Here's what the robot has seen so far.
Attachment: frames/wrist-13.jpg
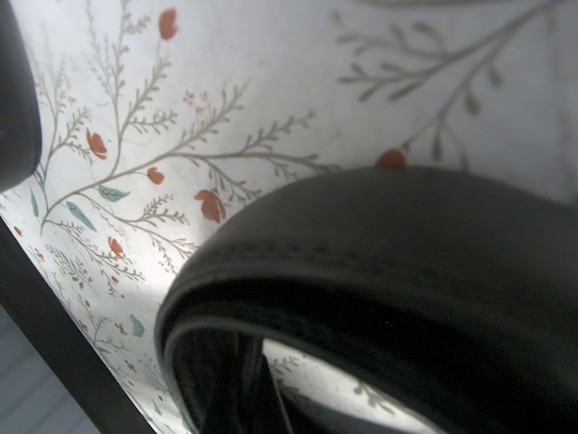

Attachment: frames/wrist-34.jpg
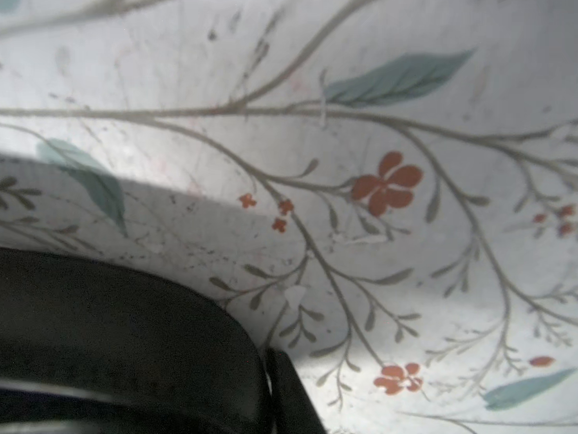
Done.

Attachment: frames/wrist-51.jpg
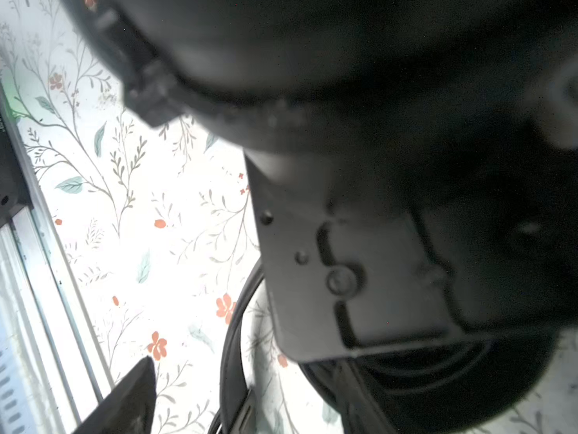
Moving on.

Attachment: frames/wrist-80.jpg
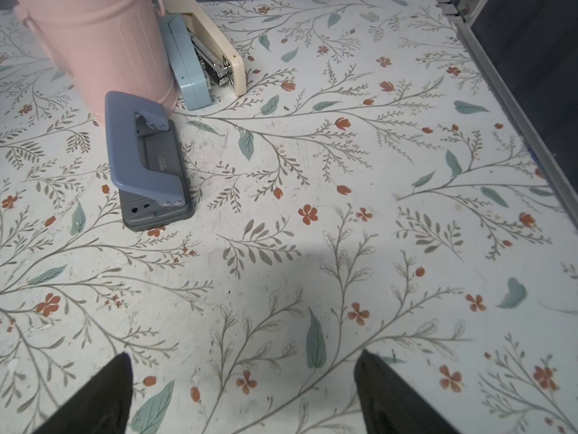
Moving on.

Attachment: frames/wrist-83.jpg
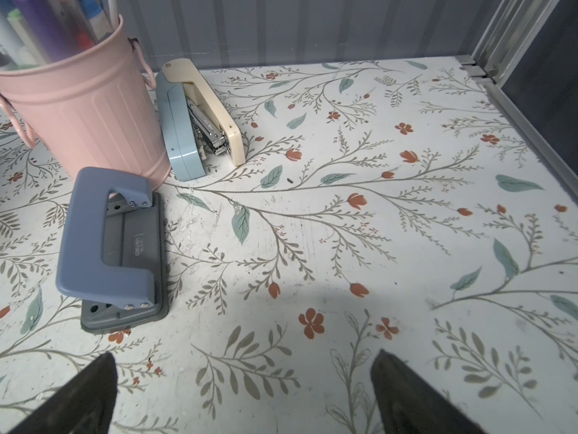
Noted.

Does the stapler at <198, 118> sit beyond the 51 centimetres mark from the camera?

no

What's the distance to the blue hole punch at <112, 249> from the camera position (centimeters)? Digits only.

18.4

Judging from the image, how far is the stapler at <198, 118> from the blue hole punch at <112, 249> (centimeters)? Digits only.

13.6

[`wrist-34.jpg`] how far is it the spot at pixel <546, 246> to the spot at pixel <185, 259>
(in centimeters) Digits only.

10.3

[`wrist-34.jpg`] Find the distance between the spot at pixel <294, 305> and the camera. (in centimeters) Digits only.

8.5

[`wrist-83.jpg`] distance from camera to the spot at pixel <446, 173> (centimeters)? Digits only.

26.5

